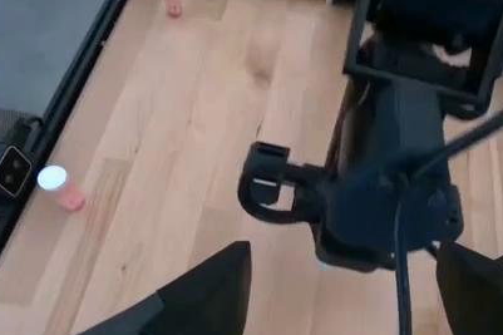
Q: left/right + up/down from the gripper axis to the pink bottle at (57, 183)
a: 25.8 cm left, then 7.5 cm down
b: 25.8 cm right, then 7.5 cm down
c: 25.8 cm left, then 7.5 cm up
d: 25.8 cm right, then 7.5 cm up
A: a
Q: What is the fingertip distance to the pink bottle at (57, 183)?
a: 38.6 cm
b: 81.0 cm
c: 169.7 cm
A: a
